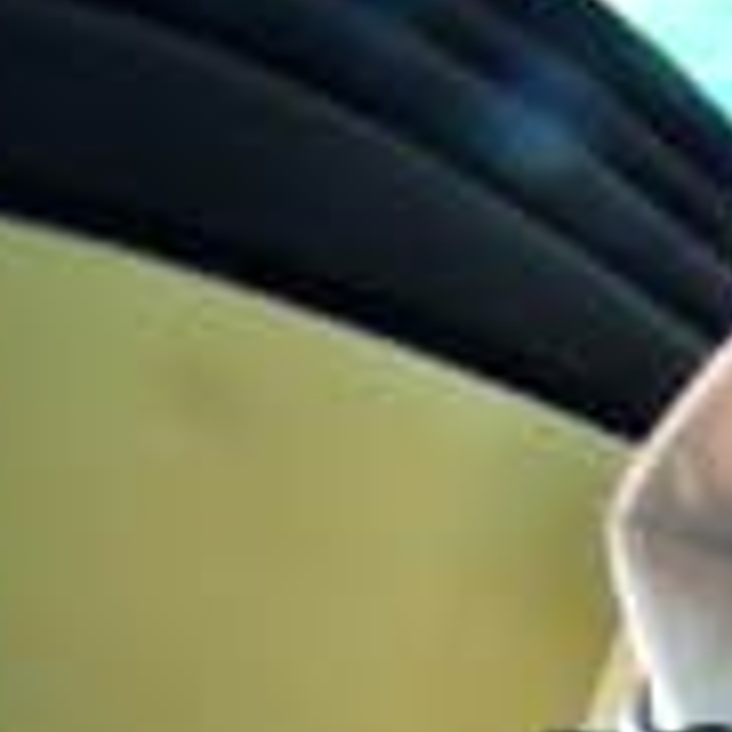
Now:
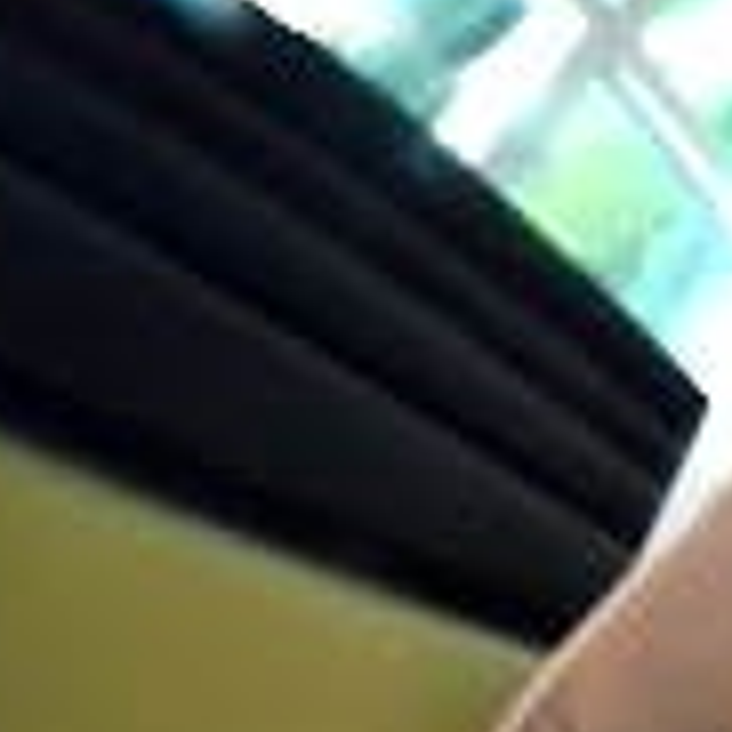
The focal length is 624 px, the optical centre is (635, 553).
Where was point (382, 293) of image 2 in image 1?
[448, 66]
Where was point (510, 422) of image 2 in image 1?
[591, 209]
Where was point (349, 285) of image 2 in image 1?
[413, 57]
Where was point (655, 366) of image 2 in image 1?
out of view
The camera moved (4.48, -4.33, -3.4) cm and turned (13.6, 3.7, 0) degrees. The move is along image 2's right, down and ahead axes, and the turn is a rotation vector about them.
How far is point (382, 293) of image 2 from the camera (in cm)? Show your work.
Same point in image 1: (448, 66)
Lens distortion: too large to triangulate
Estimated depth ≈ 44.7 cm
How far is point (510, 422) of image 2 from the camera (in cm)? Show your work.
Same point in image 1: (591, 209)
Lens distortion: too large to triangulate
Estimated depth ≈ 54.1 cm
